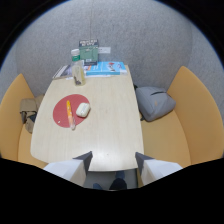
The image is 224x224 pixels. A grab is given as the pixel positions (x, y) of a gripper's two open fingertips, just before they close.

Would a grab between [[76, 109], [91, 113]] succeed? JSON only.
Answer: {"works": true}

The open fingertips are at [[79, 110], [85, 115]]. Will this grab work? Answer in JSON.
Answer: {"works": false, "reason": "too_narrow"}

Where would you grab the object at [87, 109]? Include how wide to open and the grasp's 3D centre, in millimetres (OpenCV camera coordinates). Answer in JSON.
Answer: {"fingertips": [[74, 115], [91, 106]], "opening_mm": 78, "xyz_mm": [-113, -7, 330]}

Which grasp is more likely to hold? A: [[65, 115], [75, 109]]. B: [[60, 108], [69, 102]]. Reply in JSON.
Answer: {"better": "A", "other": "off_balance"}

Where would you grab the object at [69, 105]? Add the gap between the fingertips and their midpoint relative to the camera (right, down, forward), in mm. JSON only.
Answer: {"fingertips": [[66, 116], [75, 112]], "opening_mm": 40, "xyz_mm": [-163, 8, 318]}

